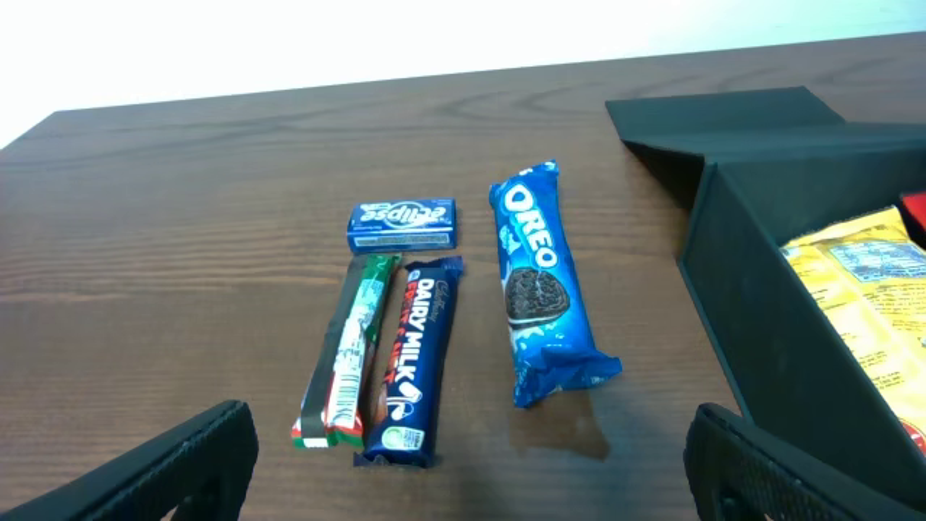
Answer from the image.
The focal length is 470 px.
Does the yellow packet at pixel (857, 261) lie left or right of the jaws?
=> Hmm, right.
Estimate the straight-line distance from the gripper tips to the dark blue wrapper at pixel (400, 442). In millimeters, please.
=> 142mm in a straight line.
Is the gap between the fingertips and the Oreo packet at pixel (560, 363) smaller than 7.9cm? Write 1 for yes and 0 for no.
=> 0
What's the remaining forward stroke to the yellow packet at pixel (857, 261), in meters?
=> About 0.151m, forward only.
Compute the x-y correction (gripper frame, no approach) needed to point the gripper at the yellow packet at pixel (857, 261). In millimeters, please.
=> To line the gripper up with the yellow packet at pixel (857, 261) in its own frame, it should move 207mm to the right and 36mm down.
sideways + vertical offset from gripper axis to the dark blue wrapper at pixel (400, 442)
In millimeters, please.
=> Move the gripper 31mm to the left and 103mm down.
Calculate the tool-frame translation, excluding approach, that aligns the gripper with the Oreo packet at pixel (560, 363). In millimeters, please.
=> The sideways and vertical offset from the gripper's axis to the Oreo packet at pixel (560, 363) is 46mm to the right and 73mm down.
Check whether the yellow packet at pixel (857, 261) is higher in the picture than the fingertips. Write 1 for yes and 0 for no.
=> 1.
